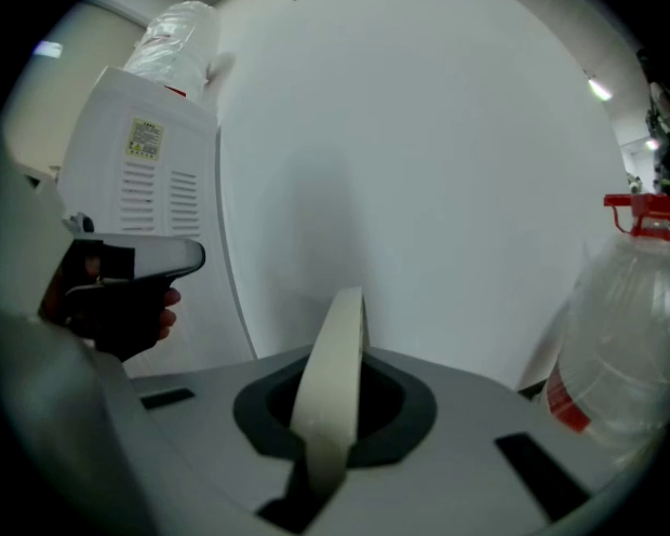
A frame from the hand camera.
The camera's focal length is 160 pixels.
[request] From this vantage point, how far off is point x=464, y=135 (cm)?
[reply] About 16.3 centimeters.
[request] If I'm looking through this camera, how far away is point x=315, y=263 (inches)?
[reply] About 10.0 inches.
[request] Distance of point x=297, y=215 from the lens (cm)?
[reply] About 24.9 centimeters.
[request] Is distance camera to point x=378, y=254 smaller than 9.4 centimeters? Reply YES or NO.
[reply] NO.
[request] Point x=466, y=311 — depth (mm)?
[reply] About 211 millimeters.
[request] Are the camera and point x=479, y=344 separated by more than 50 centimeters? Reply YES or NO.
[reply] NO.
